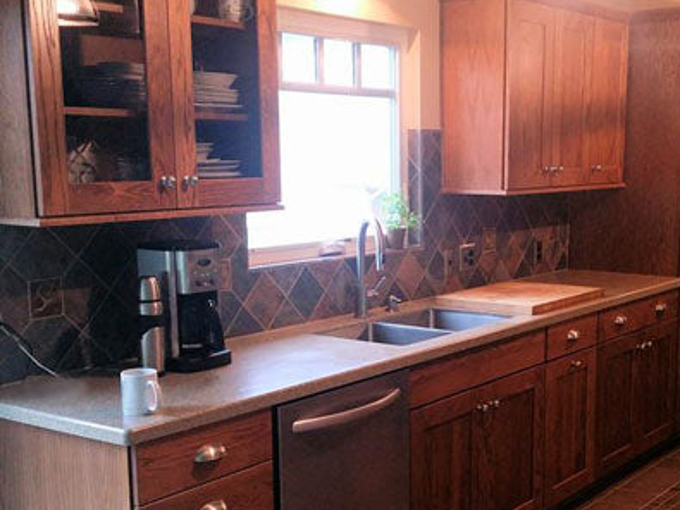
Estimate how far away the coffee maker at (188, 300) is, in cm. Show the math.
Edge pixels: (182, 244), (182, 372)
True size ≈ 37.1 cm
Size in pixels = 372 - 244 = 128 px
Focal length ≈ 1000 px
Distance from the camera = focal length * true size / size in pixels = 1000 * 37.1 / 128 = 289.8 cm
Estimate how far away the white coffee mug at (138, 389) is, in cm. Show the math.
Edge pixels: (139, 367), (139, 417)
True size ≈ 12.0 cm
Size in pixels = 417 - 367 = 50 px
Distance from the camera = focal length * true size / size in pixels = 1000 * 12.0 / 50 = 240.0 cm
